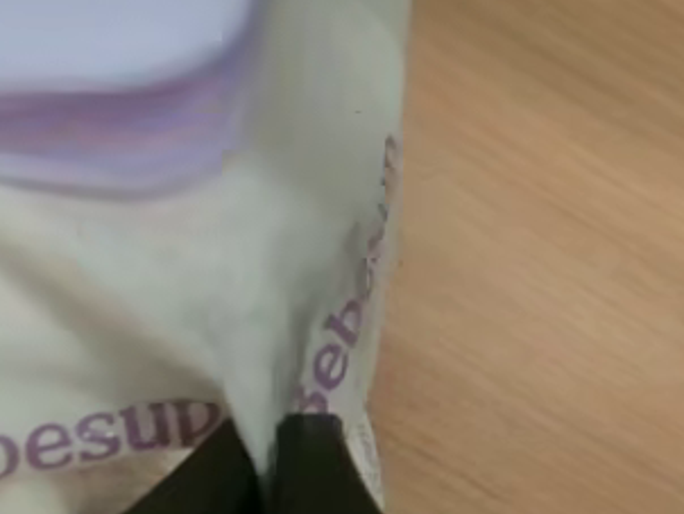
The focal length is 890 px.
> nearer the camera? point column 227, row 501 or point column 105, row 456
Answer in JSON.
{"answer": "point column 227, row 501"}
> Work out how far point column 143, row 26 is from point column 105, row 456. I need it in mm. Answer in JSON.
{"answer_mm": 62}
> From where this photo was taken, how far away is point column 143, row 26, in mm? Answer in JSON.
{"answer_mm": 119}
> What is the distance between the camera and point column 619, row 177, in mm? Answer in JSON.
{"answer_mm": 247}
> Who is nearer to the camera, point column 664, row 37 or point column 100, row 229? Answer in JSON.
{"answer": "point column 100, row 229"}
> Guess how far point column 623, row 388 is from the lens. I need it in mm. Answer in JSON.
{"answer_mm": 220}
